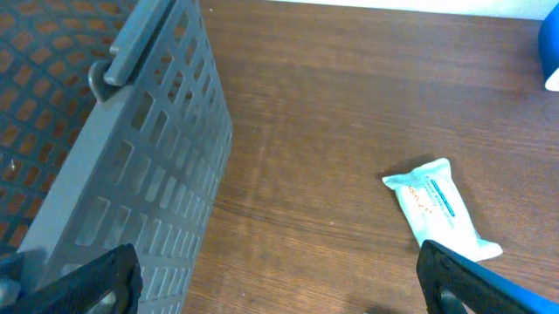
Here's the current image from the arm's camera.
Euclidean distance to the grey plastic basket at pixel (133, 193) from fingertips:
13.7 centimetres
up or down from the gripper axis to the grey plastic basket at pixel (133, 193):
down
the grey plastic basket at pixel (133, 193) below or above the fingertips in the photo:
above
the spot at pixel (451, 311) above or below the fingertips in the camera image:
below
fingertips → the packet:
30.3 centimetres
